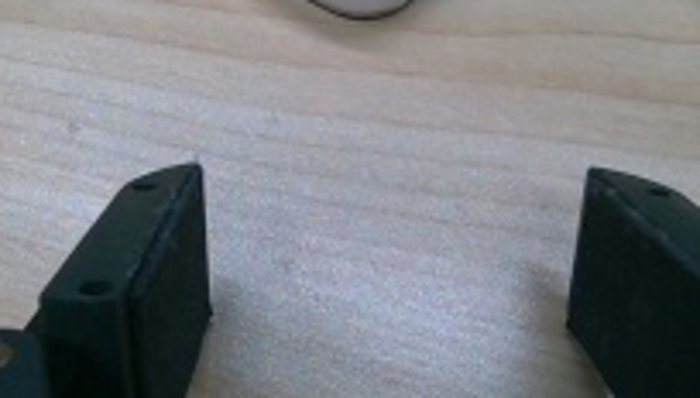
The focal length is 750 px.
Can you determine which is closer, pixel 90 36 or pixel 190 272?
pixel 190 272

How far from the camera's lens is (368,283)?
11.0cm

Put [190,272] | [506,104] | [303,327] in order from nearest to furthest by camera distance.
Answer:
[190,272] → [303,327] → [506,104]

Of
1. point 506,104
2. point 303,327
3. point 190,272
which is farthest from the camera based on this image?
point 506,104

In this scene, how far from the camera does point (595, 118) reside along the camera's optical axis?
4.96 inches

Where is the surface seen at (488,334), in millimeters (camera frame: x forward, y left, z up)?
(107, -20, -19)

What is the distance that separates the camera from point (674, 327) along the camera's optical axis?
7.3 centimetres

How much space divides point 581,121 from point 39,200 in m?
0.089

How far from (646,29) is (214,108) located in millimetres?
79

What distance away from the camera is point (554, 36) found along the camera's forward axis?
135 millimetres

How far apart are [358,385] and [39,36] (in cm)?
8.4

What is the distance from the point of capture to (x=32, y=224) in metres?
0.113

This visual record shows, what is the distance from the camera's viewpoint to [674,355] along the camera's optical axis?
74mm

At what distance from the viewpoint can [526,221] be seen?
11.6 cm

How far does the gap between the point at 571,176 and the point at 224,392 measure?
2.49 inches

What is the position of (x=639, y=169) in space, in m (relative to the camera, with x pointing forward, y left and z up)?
(0.121, -0.047, 0.005)

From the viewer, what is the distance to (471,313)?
0.356 feet

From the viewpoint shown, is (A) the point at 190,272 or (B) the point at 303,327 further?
(B) the point at 303,327

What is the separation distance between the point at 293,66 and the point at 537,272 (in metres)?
0.054

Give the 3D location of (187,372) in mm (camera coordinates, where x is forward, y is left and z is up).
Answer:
(83, 18, -19)

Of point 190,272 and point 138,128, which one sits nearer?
point 190,272

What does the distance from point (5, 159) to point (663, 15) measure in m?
0.118

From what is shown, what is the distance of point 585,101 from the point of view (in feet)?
0.419
